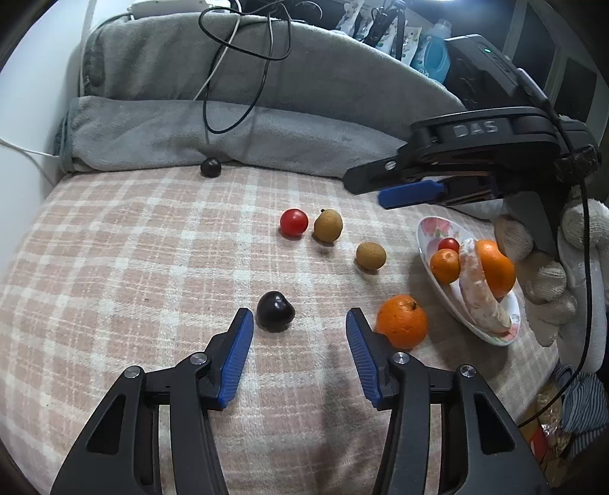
An arrow in the image starts at the dark plum-like fruit at pixel (275,311) and ends at the orange at pixel (401,321). Ignoring vertical movement, which way does it point, right or left?
right
If this photo were rotated 90 degrees clockwise, would the orange at pixel (401,321) be above or below the dark plum-like fruit at pixel (275,311)?
below
